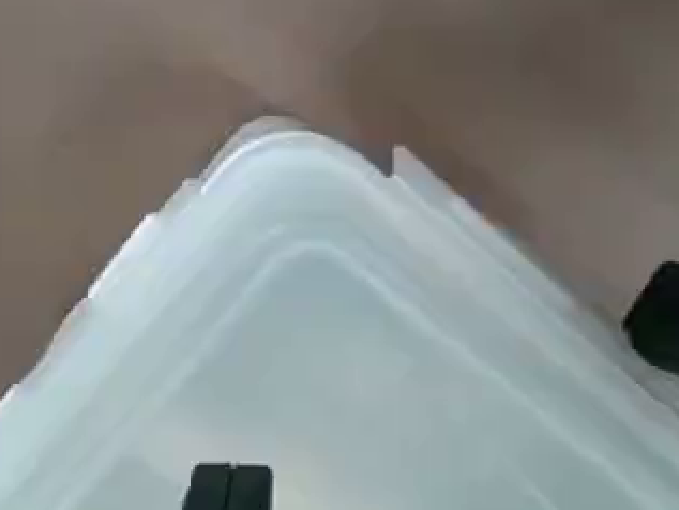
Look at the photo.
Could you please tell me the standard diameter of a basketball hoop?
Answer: 18 inches (about 46 cm)
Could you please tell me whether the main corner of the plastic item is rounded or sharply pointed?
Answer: The main corner is rounded.
Estimate how far from the lens the lid seen at <448, 433> is. Answer in a sentence.
Answer: It's about 19.7 centimeters away.
Which object, the point at <354, 110> or the point at <191, 264>, has more distance to the camera? Tell me briefly.
Answer: The point at <354, 110>, I'd say.
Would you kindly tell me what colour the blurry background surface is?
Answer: The background surface is brown.
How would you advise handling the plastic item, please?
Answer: Grip it gently by the rim.
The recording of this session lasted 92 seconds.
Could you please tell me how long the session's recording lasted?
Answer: 92 seconds
